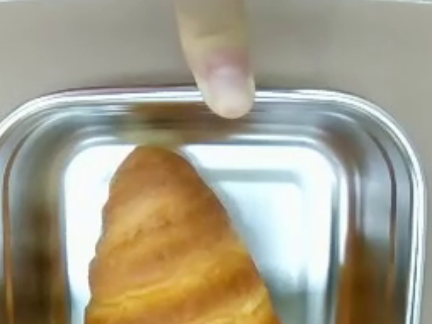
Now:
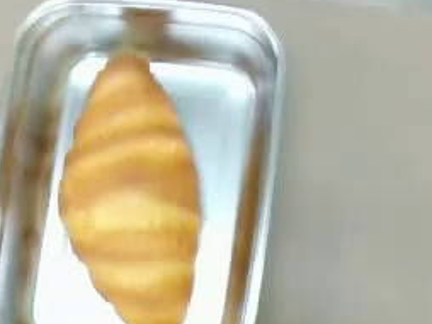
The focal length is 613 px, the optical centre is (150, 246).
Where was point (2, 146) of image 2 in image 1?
out of view
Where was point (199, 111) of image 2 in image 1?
[264, 208]
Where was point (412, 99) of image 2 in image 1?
out of view
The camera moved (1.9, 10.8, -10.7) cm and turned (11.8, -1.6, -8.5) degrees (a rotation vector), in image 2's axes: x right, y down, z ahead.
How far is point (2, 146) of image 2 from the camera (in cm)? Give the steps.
In image 1: out of view, so can't triangulate
Depth by eye ≈ 27.7 cm
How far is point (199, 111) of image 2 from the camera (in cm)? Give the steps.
In image 1: (264, 208)
Lens distortion: small
Corrected for the turn = (264, 208) rotated by (-11.8, 1.6, 8.5) degrees = (278, 354)
Parallax in y = 354 − 111 = 243 px
Pixels from centre = 354 − 246 = 108 px
Depth = (focal length × move down − pixels from centre × move ahead) / parallax = (613 × 10.8 − 108 × (-10.7)) / 243 = (6620.4 − (-1155.6)) / 243 = 7776 / 243 = 32.0 cm
